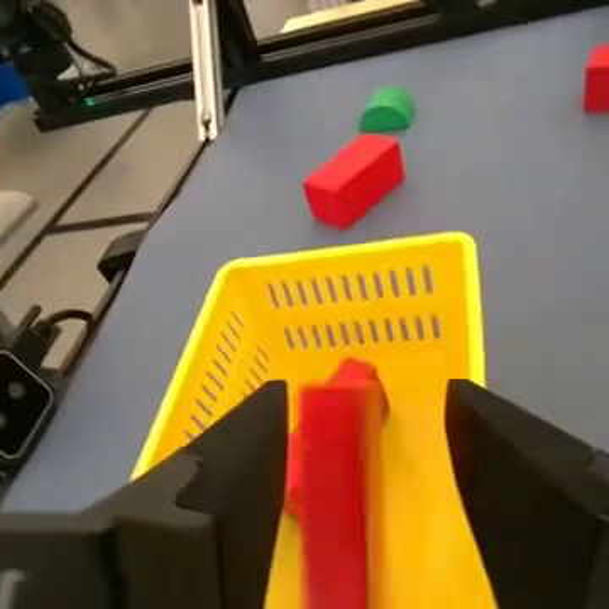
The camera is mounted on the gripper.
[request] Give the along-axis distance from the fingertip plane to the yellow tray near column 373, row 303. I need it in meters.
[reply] It's 0.129 meters.
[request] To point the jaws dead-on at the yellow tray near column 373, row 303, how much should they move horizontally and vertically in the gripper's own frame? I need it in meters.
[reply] The alignment correction needed for the yellow tray near column 373, row 303 in the end effector's frame is 0.015 meters to the right and 0.027 meters down.
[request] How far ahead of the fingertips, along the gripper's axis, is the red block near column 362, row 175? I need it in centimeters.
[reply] About 23.8 centimeters, forward only.
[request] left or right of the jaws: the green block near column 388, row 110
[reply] Looks like right.
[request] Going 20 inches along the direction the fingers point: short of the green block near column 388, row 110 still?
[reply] no
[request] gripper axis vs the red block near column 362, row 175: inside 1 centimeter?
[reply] no
